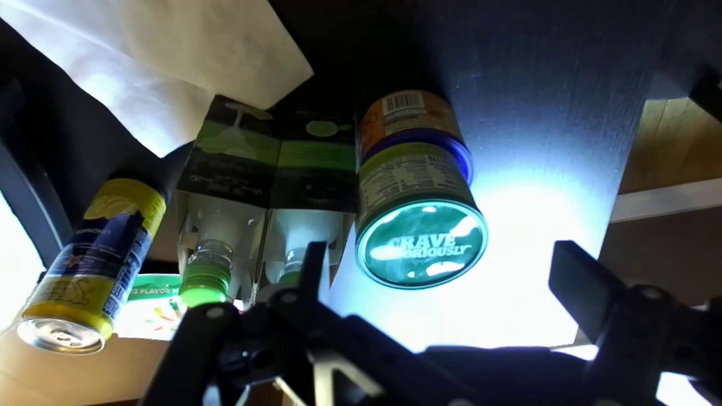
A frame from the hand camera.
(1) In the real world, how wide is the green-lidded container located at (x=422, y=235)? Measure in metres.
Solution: Roughly 0.072 metres.
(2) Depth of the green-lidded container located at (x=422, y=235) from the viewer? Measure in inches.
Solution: About 9.7 inches.
